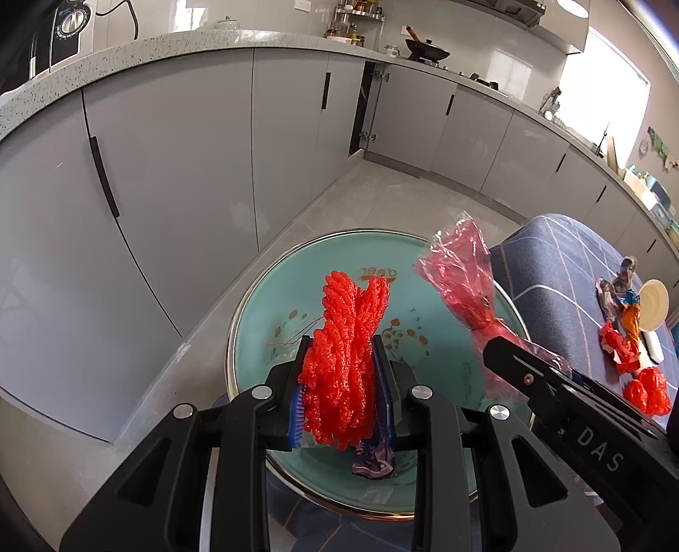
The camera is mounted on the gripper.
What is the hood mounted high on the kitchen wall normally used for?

It draws away smoke, steam and smells from cooking.

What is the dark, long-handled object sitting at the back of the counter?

A wok or frying pan

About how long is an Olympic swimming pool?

50 metres

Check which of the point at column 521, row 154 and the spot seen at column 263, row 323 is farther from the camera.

the point at column 521, row 154

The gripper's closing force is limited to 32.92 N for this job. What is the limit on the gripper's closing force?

32.92 N

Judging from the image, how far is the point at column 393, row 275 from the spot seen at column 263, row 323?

about 5.3 inches

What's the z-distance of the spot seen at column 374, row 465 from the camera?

about 8.1 inches

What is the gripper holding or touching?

A bundle of bright red twisted strands

